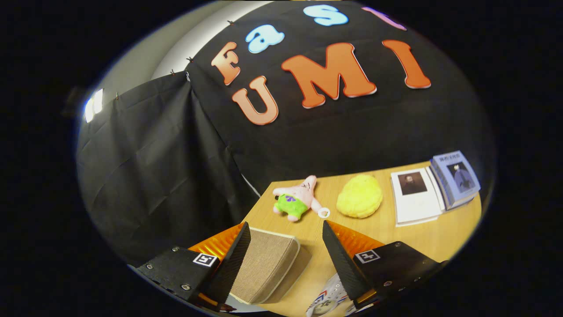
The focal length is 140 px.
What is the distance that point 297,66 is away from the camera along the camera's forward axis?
0.534 meters

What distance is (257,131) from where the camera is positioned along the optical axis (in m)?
0.909

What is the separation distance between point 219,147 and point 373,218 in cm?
108.4

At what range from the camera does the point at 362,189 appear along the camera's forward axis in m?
0.410

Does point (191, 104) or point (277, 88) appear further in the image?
point (191, 104)

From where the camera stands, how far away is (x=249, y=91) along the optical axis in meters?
0.744

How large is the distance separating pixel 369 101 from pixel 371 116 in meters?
0.078

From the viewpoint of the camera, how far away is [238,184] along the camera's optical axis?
1077mm

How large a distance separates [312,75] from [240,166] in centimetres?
91.5

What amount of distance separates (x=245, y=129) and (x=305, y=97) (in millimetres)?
490

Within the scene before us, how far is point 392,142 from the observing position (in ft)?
1.861

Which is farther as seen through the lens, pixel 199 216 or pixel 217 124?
pixel 217 124

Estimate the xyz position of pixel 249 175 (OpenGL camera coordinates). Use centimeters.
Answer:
(-29.4, -10.0, -116.1)

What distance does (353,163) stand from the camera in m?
0.736

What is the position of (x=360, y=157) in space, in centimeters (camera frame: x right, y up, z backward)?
(39.9, 4.0, -70.0)

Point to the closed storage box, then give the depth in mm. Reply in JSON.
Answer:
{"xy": [264, 269], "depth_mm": 223}

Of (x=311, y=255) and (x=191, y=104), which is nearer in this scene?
(x=311, y=255)

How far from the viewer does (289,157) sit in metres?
0.920
